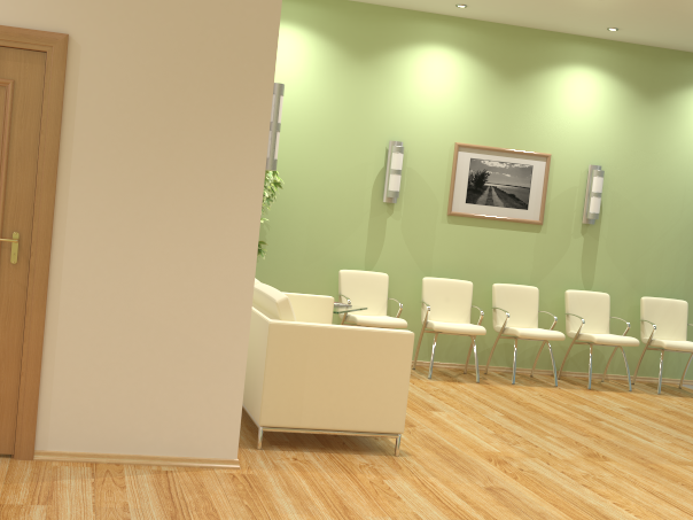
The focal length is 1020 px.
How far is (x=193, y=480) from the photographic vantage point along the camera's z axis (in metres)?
5.00

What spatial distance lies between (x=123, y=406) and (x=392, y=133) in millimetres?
5160

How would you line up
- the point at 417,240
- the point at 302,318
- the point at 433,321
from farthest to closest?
1. the point at 417,240
2. the point at 433,321
3. the point at 302,318

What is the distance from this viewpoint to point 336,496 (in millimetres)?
5002

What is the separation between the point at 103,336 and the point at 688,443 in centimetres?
445

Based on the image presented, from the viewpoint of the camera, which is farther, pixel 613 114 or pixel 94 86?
pixel 613 114

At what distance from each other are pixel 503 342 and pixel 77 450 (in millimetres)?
5779

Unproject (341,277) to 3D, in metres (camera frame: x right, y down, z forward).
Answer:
(-0.05, 0.16, 9.42)

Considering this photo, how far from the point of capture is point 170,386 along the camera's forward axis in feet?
17.1

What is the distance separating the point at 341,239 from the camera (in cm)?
961

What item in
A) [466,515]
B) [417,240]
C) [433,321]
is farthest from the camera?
[417,240]

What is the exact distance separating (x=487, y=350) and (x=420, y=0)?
134 inches

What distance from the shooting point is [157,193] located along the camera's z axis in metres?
5.12

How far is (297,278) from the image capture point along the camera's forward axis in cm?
953

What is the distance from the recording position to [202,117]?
5149 millimetres

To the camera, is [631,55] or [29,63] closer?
[29,63]

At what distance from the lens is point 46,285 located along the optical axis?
4.99m

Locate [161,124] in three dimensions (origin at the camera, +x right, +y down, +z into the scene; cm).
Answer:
(-93, -68, 510)

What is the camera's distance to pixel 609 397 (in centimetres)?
918

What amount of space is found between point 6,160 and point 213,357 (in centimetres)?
143

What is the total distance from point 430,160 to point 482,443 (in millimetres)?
3814

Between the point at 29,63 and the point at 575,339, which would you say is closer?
the point at 29,63

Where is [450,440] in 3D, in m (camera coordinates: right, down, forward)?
(0.67, 1.17, 6.62)
